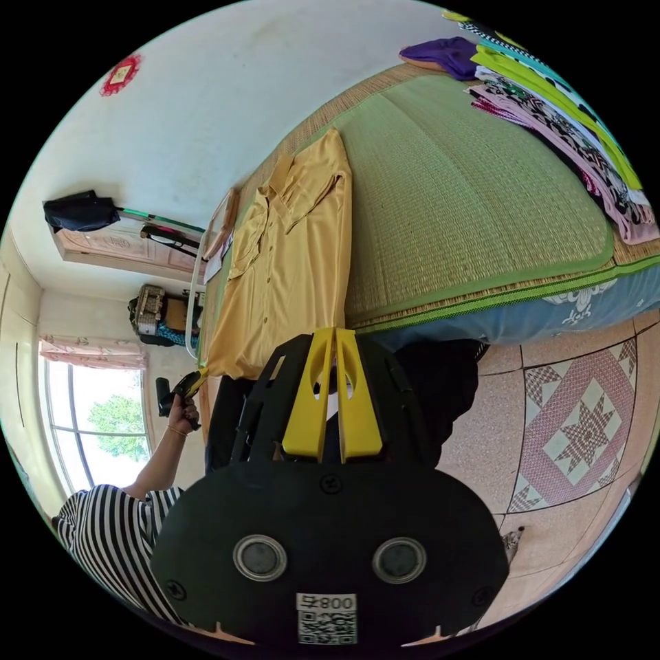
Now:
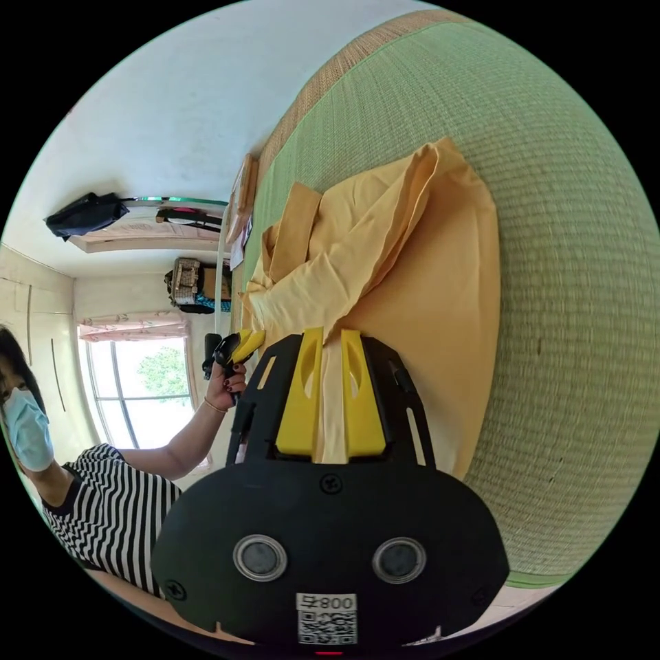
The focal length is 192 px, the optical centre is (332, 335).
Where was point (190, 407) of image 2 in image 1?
[145, 445]
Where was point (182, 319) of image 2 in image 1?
[141, 350]
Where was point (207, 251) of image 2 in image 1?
[174, 281]
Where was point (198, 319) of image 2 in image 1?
[156, 351]
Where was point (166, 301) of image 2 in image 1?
[127, 329]
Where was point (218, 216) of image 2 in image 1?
[195, 240]
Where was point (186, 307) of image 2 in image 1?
[146, 338]
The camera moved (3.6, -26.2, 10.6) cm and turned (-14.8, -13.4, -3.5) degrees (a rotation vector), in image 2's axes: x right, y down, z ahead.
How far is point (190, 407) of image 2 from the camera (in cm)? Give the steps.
Same point in image 1: (145, 445)
Lens distortion: too large to triangulate
Estimated depth ≈ 256.2 cm
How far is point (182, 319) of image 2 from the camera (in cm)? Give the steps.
Same point in image 1: (141, 350)
Lens distortion: too large to triangulate
Estimated depth ≈ 225.6 cm
